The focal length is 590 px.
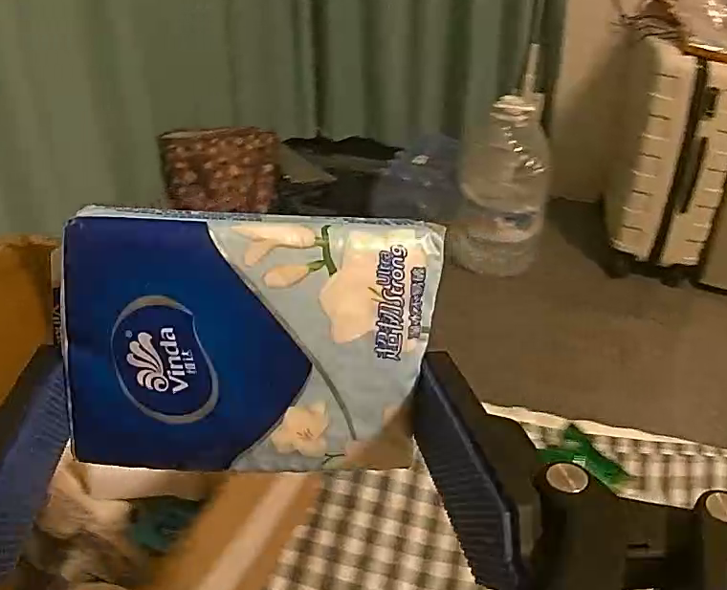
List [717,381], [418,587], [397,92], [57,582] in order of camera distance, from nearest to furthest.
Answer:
[57,582], [418,587], [717,381], [397,92]

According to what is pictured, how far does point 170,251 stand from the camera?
0.093 meters

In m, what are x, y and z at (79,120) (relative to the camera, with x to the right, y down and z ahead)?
(-0.561, -0.343, 1.041)

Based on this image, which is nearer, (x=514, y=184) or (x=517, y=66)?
(x=514, y=184)

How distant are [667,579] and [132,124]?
1.417 metres

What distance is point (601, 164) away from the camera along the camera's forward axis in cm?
179.0

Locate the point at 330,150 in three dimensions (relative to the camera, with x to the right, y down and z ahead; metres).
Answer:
(-0.115, -0.522, 2.103)

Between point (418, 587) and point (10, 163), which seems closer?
point (418, 587)

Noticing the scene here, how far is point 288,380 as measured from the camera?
0.102m

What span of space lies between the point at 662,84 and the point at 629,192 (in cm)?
30.1

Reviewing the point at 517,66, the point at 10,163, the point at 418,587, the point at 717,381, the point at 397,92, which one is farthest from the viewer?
the point at 397,92

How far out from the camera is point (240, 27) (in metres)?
1.610

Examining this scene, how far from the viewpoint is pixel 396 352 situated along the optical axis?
0.106m

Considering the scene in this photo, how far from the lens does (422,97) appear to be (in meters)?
1.927

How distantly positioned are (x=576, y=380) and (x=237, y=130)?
1.157 metres

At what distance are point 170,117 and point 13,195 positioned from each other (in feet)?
2.022

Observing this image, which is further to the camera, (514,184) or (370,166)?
(370,166)

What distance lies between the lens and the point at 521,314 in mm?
1449

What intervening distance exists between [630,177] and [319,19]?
1.124 m

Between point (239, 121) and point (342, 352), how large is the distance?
1.826m

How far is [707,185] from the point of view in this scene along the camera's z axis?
1338mm

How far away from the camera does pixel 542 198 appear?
57.06 inches

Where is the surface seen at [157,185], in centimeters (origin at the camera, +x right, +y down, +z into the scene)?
(-54.1, -28.6, 147.1)
